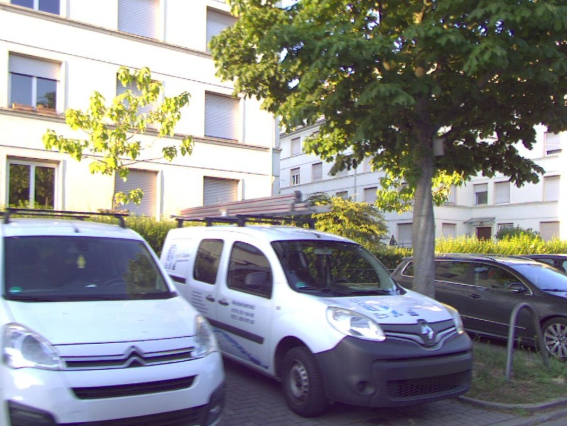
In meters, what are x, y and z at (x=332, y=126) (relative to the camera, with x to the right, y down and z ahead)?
(0.80, -1.39, 9.12)

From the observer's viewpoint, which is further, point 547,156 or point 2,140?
point 547,156

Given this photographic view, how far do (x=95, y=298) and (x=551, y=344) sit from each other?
22.9ft

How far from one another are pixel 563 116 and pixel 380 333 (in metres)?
4.90

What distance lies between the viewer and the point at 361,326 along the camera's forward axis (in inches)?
189

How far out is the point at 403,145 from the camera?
953cm

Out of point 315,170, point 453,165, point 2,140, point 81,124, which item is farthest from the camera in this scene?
point 315,170

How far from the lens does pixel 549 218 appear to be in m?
38.9

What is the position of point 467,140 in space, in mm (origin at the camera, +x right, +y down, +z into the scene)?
(2862, -1081, 8811)

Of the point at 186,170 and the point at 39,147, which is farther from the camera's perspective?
the point at 186,170

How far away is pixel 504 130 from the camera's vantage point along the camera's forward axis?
28.3ft

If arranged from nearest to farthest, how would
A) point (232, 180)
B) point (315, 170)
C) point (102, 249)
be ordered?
1. point (102, 249)
2. point (232, 180)
3. point (315, 170)

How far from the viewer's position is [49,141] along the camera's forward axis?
12.9 metres

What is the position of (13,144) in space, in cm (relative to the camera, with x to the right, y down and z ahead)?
(-817, -200, 1504)

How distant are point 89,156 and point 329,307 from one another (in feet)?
45.2

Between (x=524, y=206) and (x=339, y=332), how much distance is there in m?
39.3

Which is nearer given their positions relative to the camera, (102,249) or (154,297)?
(154,297)

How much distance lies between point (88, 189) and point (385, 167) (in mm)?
10007

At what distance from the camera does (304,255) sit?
7029 mm

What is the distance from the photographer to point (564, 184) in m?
38.2

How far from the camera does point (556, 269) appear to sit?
9722 millimetres

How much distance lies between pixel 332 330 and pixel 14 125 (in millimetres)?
13957

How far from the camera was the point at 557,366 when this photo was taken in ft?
21.9
